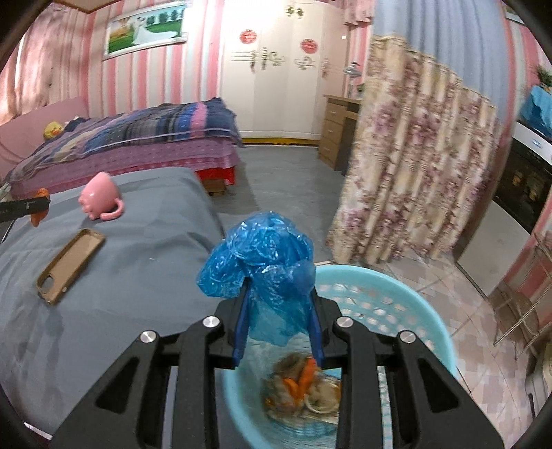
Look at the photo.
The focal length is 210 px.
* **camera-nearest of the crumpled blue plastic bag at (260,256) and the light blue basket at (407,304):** The crumpled blue plastic bag
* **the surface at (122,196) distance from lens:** 362 millimeters
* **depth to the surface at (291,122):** 2485 millimeters
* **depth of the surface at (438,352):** 162 millimeters
